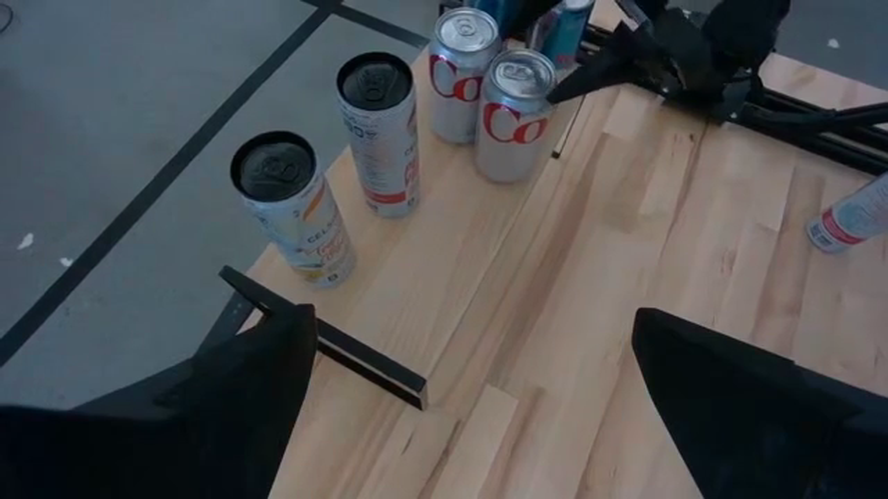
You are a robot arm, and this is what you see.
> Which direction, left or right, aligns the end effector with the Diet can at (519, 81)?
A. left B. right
B. right
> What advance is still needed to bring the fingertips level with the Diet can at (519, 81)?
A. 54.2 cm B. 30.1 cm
B. 30.1 cm
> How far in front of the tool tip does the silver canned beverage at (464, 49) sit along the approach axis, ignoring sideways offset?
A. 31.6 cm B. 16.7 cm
A. 31.6 cm
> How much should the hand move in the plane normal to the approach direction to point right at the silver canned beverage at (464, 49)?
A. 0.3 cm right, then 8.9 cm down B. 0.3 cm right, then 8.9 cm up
B. 0.3 cm right, then 8.9 cm up
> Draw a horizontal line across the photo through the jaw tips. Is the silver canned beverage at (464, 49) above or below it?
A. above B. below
A. above
